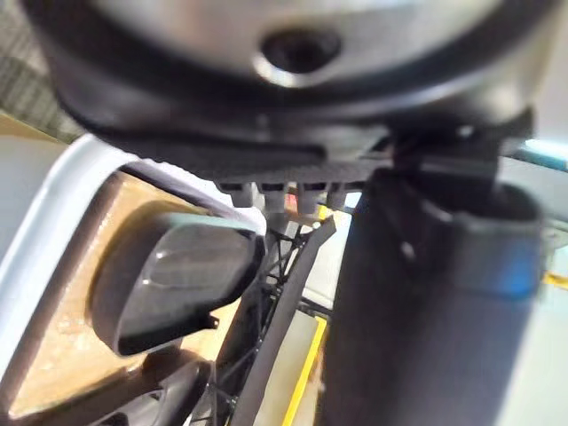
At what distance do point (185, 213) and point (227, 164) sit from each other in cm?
24.9

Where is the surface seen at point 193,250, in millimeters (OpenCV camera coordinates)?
(-125, 29, 322)

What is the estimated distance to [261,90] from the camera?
1.81 inches

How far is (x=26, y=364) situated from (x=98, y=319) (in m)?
0.065

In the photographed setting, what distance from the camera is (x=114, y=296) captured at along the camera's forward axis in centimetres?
23.8

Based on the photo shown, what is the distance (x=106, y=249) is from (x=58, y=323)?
0.080 m

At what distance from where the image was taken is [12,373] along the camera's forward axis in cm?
21.9

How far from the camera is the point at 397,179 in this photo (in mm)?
52

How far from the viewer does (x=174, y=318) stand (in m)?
0.338

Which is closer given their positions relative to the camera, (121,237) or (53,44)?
(53,44)

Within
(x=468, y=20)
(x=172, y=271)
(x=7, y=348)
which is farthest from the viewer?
(x=172, y=271)

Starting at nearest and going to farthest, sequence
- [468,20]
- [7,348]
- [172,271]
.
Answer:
[468,20], [7,348], [172,271]

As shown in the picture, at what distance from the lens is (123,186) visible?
9.20 inches

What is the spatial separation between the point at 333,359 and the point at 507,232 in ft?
0.156

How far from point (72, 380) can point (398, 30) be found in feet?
1.214

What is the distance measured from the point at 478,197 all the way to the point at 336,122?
0.028 m

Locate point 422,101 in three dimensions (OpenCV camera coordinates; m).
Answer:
(0.022, -0.022, 0.046)

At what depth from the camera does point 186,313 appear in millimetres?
359

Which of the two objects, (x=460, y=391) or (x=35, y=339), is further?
(x=35, y=339)

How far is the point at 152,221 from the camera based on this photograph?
25.9 centimetres

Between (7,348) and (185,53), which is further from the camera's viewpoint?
(7,348)

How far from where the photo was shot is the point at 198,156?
0.062 metres

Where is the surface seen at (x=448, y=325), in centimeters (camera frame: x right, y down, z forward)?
(2.6, 1.7, 4.5)
